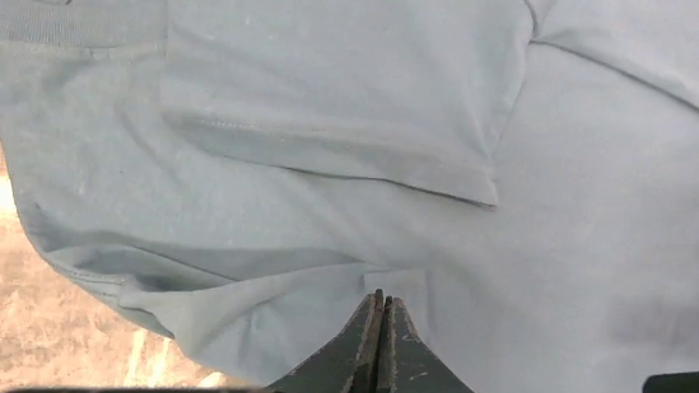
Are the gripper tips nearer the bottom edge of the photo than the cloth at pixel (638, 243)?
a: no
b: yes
b: yes
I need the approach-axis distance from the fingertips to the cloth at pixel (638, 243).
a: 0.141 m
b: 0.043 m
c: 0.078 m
a: 0.141 m
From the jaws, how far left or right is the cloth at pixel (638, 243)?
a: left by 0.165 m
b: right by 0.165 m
b: right by 0.165 m
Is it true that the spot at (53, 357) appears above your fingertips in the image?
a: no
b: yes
a: no
